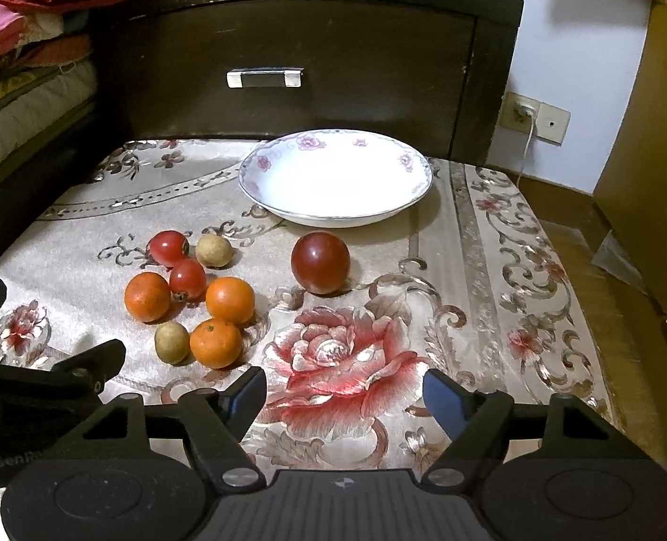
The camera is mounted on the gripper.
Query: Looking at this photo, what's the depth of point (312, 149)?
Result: 375 millimeters
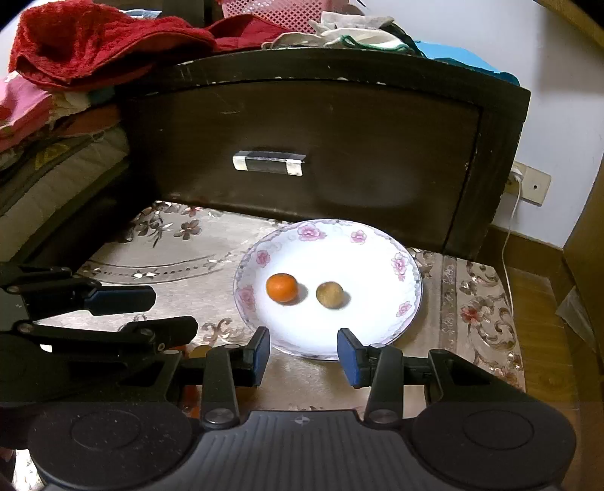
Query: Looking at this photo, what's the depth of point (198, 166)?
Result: 361 millimeters
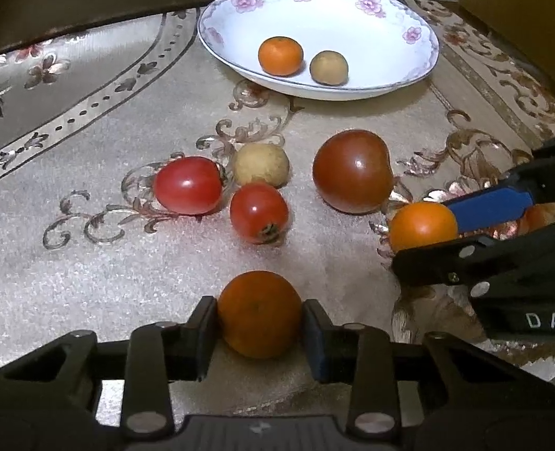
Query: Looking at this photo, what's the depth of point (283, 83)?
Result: 211 millimeters
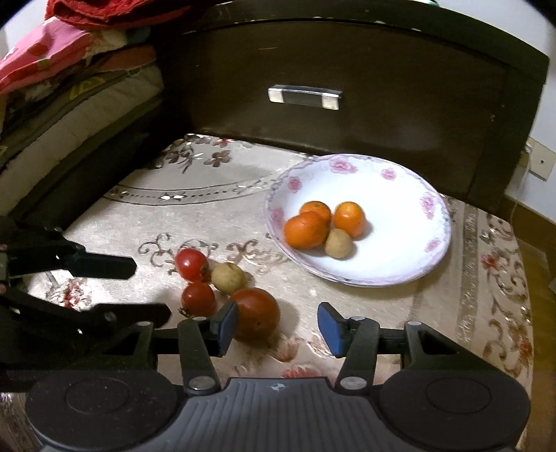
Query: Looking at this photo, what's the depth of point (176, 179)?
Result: 338 millimeters
